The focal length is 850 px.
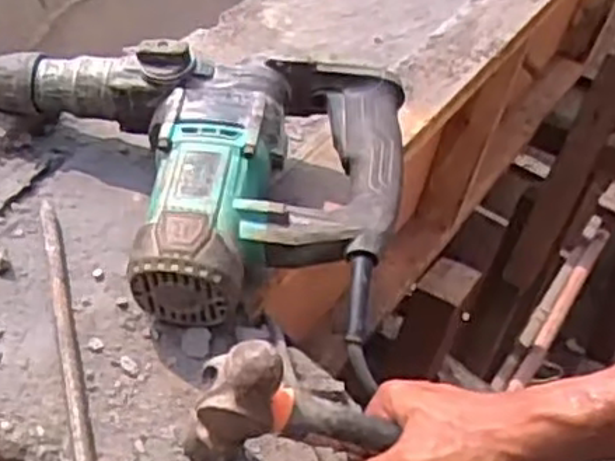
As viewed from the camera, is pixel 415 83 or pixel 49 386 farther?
pixel 415 83

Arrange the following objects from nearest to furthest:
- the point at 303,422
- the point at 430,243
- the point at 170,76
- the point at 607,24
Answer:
the point at 303,422, the point at 170,76, the point at 430,243, the point at 607,24

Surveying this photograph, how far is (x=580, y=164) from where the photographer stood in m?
1.63

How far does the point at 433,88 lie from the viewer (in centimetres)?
86.9

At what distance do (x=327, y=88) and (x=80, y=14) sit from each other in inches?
21.48

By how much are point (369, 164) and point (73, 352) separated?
0.836 ft

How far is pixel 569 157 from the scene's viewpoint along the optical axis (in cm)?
161.2

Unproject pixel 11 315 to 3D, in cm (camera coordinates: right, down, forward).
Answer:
(-21.7, 6.4, 61.0)

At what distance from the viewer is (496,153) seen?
136.1 centimetres

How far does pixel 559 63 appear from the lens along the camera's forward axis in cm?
157.6

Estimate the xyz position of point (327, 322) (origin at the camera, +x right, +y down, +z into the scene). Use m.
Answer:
(0.021, 0.110, 1.056)

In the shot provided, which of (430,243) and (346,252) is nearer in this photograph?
(346,252)

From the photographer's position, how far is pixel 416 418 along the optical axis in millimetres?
528

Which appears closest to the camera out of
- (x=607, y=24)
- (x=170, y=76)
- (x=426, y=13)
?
(x=170, y=76)

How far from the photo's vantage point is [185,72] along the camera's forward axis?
26.51 inches

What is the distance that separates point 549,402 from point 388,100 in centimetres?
26.9

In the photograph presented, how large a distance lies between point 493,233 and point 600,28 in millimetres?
1108

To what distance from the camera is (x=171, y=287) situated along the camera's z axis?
0.58 m

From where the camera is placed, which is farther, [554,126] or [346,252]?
[554,126]

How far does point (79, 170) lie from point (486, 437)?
1.313 ft

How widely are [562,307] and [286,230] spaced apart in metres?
2.27

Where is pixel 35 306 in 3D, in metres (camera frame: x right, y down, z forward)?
(-0.204, 0.058, 0.625)

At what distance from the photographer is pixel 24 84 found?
70.1cm
